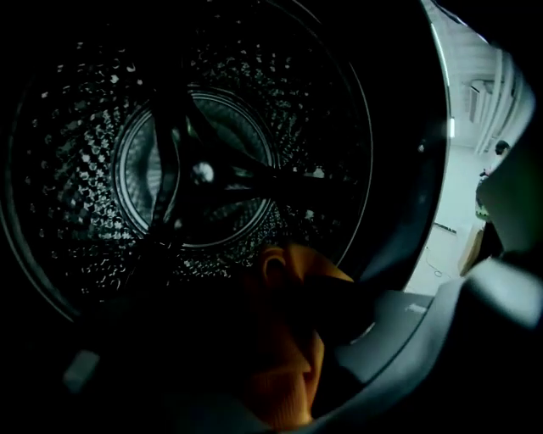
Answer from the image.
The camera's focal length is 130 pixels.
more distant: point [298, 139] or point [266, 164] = point [266, 164]
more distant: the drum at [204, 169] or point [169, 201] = drum at [204, 169]
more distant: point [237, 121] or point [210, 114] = point [237, 121]
